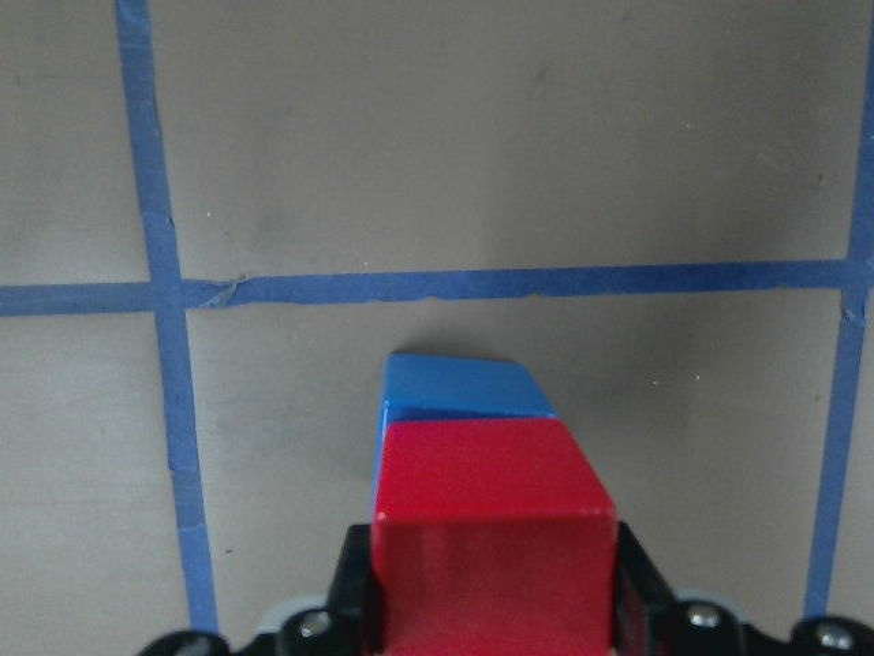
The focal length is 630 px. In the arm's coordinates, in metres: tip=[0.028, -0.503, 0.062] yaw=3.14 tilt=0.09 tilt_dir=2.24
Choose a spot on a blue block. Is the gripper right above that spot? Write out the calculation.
Blue block: pixel (426, 388)
Where the gripper would land: (487, 561)
Error right in the picture ~ -0.014 m
Error up in the picture ~ 0.037 m
Picture right, in the arm's axes = (cos(yaw), sin(yaw)) = (cos(3.14), sin(3.14)) = (-1.000, 0.002)
Picture up, in the arm's axes = (-sin(yaw), cos(yaw)) = (-0.002, -1.000)
Move = error right * picture right + error up * picture up = -0.014 * (-1.000, 0.002) + 0.037 * (-0.002, -1.000) = (0.014, -0.037) m
Target = tip + move = (0.028, -0.503) + (0.014, -0.037) = (0.042, -0.540) m
Length of the move = sqrt(0.014**2 + (-0.037)**2) = 0.040 m
Lined up (within 0.02 m)? 0.040 >= 0.02, so no
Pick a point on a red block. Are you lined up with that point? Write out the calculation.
Red block: pixel (493, 539)
Where the gripper would land: (487, 561)
Error right in the picture ~ -0.003 m
Error up in the picture ~ 0.022 m
Picture right, in the arm's axes = (cos(yaw), sin(yaw)) = (cos(3.14), sin(3.14)) = (-1.000, 0.002)
Picture up, in the arm's axes = (-sin(yaw), cos(yaw)) = (-0.002, -1.000)
Move = error right * picture right + error up * picture up = -0.003 * (-1.000, 0.002) + 0.022 * (-0.002, -1.000) = (0.003, -0.022) m
Target = tip + move = (0.028, -0.503) + (0.003, -0.022) = (0.031, -0.525) m
Length of the move = sqrt(0.003**2 + (-0.022)**2) = 0.022 m
Lined up (within 0.02 m)? 0.022 >= 0.02, so no
